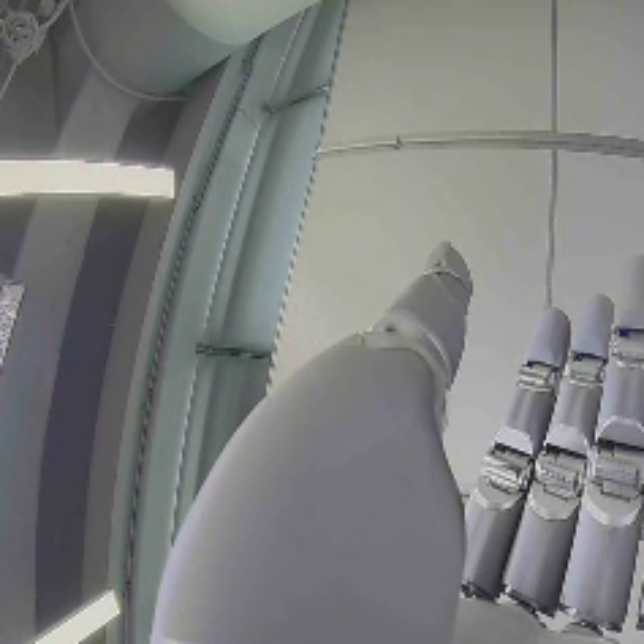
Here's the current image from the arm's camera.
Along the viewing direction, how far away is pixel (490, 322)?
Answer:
0.81m.
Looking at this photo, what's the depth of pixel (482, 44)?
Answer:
0.94m.
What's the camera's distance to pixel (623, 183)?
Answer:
0.68m.
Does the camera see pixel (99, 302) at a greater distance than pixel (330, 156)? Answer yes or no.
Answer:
Yes.
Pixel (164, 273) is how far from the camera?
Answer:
1.58m.
